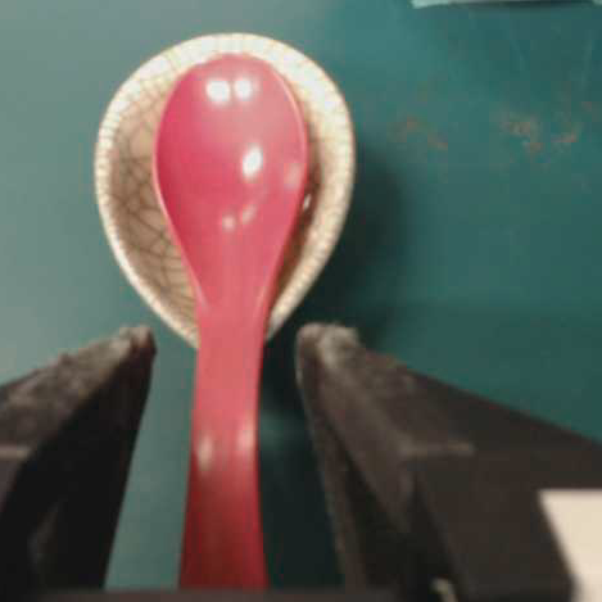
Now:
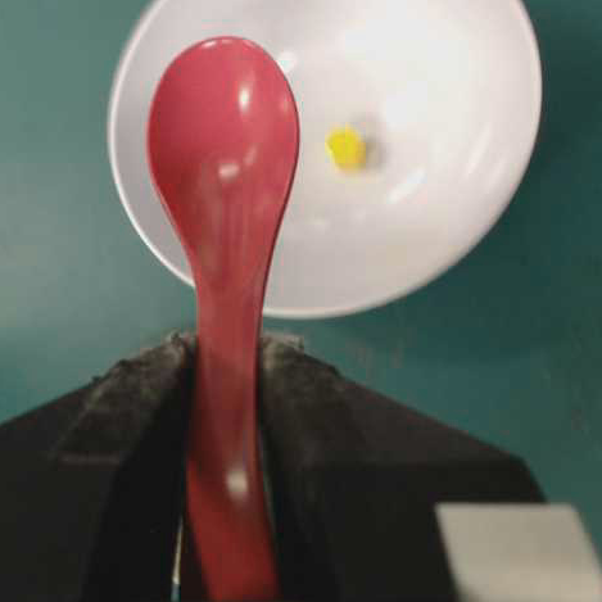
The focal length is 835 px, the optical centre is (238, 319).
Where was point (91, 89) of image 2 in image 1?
out of view
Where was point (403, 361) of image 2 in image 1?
[577, 133]
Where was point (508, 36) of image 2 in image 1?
out of view
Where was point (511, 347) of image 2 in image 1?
out of view
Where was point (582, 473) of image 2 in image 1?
out of view
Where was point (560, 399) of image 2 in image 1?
out of view
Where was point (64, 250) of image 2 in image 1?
out of view
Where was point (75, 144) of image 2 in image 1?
out of view
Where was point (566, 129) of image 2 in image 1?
out of view
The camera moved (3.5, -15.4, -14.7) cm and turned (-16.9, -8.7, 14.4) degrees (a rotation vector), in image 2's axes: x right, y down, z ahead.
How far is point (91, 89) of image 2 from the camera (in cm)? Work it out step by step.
Same point in image 1: out of view, so can't triangulate
Depth by eye ≈ 39.8 cm
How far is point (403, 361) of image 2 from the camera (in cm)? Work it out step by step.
Same point in image 1: (577, 133)
Lens distortion: small
With the camera's turn undone = (577, 133) rotated by (16.9, 8.7, -14.4) degrees = (691, -300)
Disparity in y = -300 − 361 = -661 px
Pixels from centre = -300 − 319 = -619 px
Depth = (focal length × move down − pixels from centre × move ahead) / disparity = (835 × (-15.4) − (-619) × (-14.7)) / (-661) = (-12859 − 9099.3) / (-661) = -21958.3 / (-661) = 33.2 cm
